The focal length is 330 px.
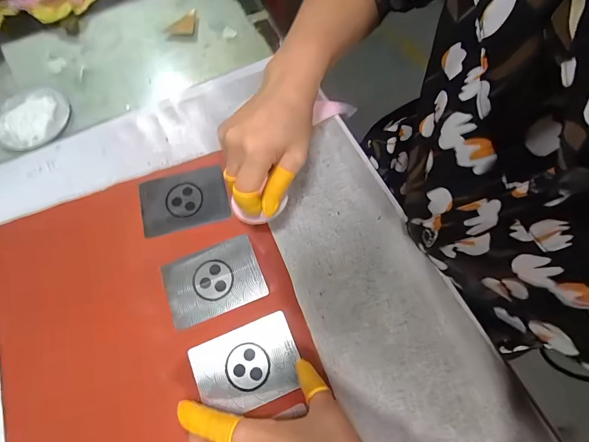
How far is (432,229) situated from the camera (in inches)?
9.18

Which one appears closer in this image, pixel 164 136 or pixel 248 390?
pixel 248 390

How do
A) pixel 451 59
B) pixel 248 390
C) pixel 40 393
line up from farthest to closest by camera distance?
pixel 40 393 → pixel 248 390 → pixel 451 59

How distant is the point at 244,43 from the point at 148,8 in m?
0.148

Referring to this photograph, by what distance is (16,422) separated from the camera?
289mm

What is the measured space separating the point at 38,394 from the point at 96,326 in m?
0.073

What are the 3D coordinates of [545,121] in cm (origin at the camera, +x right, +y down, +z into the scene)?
(13.5, -5.3, 18.3)

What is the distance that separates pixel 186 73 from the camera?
0.403 meters

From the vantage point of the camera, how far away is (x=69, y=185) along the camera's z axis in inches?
13.37

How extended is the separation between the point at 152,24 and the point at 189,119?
164 millimetres

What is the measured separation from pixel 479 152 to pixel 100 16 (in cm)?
49.9

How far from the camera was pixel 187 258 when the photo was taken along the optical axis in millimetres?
310

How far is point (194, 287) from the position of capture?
300 millimetres

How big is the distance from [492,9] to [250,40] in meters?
0.307

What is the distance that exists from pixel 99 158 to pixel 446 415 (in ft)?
1.355

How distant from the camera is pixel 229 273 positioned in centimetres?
30.4

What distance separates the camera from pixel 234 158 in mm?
252

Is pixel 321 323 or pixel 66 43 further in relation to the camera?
pixel 66 43

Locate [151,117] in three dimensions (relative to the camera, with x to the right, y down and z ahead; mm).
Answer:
(-164, -120, 373)

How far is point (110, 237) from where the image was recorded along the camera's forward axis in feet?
1.188

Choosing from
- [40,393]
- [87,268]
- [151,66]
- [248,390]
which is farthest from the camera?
[151,66]

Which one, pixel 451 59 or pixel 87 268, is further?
pixel 87 268

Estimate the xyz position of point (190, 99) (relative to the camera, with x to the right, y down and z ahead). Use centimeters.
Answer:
(-12.2, -14.3, 38.2)
